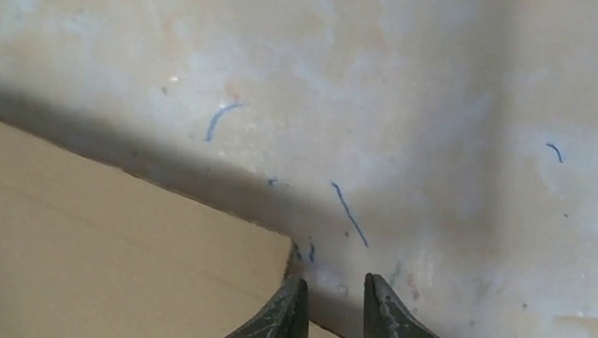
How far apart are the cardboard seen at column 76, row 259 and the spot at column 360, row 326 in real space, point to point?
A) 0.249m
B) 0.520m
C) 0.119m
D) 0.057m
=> C) 0.119m
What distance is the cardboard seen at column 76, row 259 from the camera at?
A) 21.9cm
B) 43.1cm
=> A) 21.9cm
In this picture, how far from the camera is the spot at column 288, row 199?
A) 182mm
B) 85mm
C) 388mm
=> A) 182mm
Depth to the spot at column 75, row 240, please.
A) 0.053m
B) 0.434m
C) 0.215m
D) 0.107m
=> C) 0.215m
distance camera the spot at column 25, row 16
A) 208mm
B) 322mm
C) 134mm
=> A) 208mm
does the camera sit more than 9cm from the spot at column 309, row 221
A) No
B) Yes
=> B) Yes
